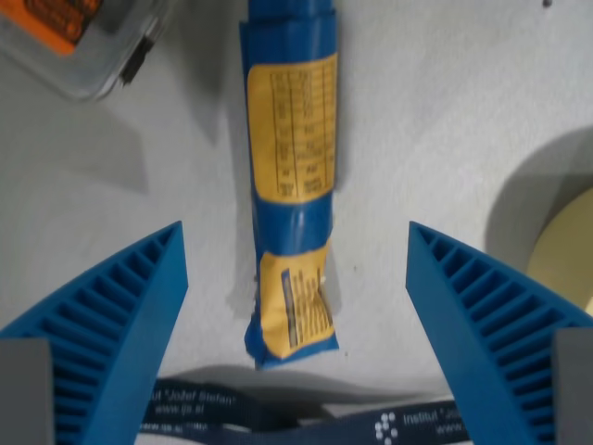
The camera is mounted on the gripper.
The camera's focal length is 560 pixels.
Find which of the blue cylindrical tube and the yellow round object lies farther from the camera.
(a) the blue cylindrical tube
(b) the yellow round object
(b)
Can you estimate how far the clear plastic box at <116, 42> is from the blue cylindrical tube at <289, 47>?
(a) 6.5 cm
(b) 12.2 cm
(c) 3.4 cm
(a)
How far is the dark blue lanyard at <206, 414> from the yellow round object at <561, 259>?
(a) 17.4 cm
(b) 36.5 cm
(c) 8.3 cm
(a)
